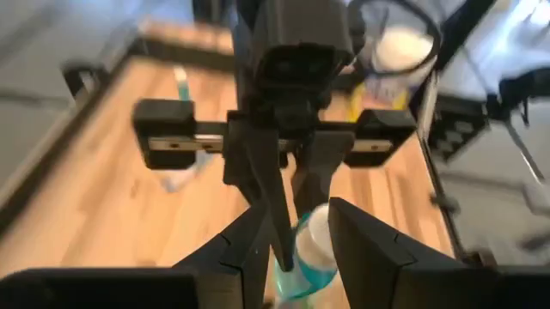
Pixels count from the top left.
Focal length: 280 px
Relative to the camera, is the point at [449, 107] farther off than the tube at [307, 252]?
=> yes
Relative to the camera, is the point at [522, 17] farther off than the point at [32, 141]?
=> yes
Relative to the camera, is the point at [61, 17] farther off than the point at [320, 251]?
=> yes
